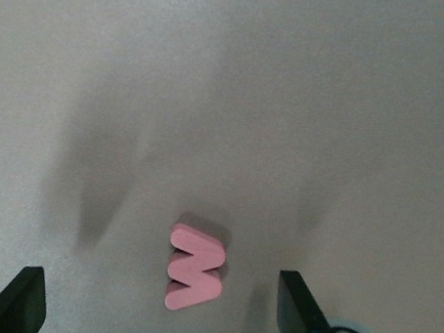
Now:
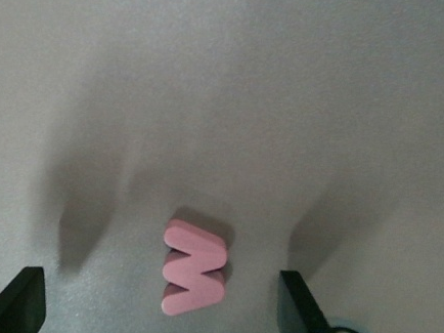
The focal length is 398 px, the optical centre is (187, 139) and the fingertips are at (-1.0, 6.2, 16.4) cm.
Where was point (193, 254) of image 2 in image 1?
[195, 254]
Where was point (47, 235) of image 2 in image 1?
[53, 233]
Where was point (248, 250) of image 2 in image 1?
[243, 251]
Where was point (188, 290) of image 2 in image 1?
[190, 287]
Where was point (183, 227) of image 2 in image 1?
[186, 230]
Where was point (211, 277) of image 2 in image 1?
[210, 275]
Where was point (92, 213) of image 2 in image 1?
[96, 212]
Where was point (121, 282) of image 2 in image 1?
[125, 279]
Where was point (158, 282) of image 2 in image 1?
[161, 280]
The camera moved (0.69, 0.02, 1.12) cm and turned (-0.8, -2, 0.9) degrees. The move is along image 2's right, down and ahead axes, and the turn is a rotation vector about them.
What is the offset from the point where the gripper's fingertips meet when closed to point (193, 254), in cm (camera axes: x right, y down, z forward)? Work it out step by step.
In image 1: (195, 254)
Lens distortion: small
Corrected for the turn = (195, 254) rotated by (0.8, 2, -0.9) degrees = (211, 248)
Disparity in x = 211 - 193 = 18 px
Pixels from centre = 211 - 187 = 24 px
Depth = (focal length · move right - pixels from centre · move ahead) / disparity = (398 · 0.69 - 24 · 1.12) / 18 = (274.62 - 26.88) / 18 = 247.74 / 18 = 13.8 cm
Right of the camera = (x - centre x) · depth / focal length = (193 - 187) · 13.8 / 398 = 0.2 cm
Down from the camera = (y - centre y) · depth / focal length = (254 - 139) · 13.8 / 398 = 4.0 cm
From the fingertips = (right, down, depth) - fingertips = (0.2, 4.0, 13.8) - (-1.0, 6.2, 16.4) = (1.2, -2.2, -2.6) cm
Between the fingers? no
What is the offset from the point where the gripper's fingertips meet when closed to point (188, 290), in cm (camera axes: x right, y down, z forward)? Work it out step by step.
In image 1: (190, 287)
Lens distortion: small
Corrected for the turn = (190, 287) rotated by (0.8, 2, -0.9) degrees = (206, 281)
Disparity in x = 206 - 188 = 18 px
Pixels from centre = 206 - 187 = 19 px
Depth = (focal length · move right - pixels from centre · move ahead) / disparity = (398 · 0.69 - 19 · 1.12) / 18 = (274.62 - 21.28) / 18 = 253.34 / 18 = 14.1 cm
Right of the camera = (x - centre x) · depth / focal length = (188 - 187) · 14.1 / 398 = 0.0 cm
Down from the camera = (y - centre y) · depth / focal length = (290 - 139) · 14.1 / 398 = 5.3 cm
From the fingertips = (right, down, depth) - fingertips = (0.0, 5.3, 14.1) - (-1.0, 6.2, 16.4) = (1.0, -0.9, -2.3) cm
Between the fingers? maybe
